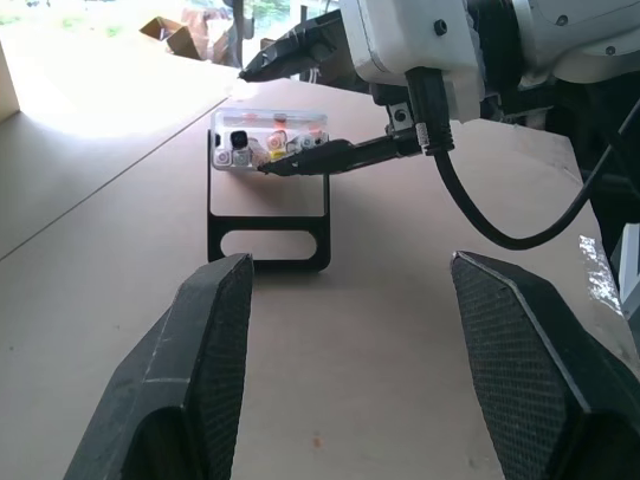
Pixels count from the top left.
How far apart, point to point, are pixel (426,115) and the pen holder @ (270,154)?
112 mm.

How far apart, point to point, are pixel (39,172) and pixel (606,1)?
380 mm.

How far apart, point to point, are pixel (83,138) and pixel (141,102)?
89 mm.

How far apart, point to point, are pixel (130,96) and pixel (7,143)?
134 mm.

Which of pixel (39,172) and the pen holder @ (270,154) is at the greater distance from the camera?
Pixel (39,172).

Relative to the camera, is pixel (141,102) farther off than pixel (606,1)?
Yes.

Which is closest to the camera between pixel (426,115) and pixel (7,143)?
Pixel (426,115).

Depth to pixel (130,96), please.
481 mm.

